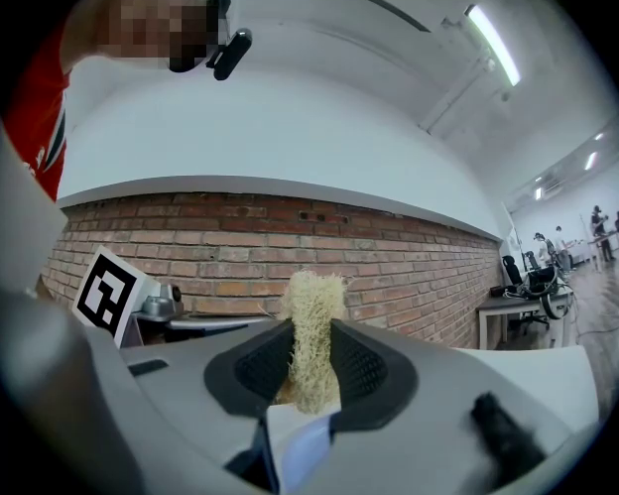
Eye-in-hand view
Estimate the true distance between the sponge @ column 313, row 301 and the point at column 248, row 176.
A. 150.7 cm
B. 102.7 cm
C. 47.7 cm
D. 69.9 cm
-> C
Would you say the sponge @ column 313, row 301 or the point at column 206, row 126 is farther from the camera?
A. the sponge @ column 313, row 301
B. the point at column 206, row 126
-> B
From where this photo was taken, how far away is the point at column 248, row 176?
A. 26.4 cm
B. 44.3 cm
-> B
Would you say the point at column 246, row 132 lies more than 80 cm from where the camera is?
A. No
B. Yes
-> A
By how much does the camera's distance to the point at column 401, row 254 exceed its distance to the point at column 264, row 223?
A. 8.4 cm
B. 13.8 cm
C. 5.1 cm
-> B
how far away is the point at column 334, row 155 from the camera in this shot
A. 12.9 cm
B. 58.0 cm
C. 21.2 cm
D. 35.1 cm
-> B
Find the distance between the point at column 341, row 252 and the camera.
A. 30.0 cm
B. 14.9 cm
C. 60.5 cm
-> C
